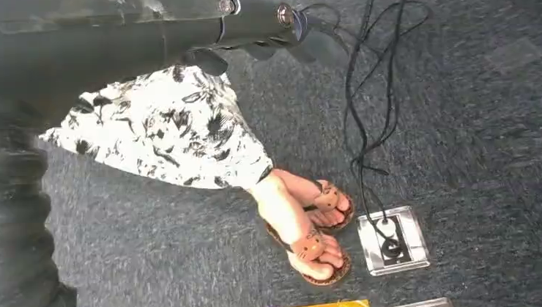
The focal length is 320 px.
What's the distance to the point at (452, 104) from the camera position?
Approximately 70.5 centimeters
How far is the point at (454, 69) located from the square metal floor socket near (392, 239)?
Approximately 42.5 centimeters
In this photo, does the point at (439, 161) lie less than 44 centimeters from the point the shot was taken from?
Nope
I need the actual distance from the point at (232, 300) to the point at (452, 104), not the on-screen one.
Approximately 66.2 centimeters
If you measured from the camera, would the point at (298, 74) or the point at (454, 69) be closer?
The point at (454, 69)
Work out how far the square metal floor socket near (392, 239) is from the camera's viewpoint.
Approximately 64.3 centimeters
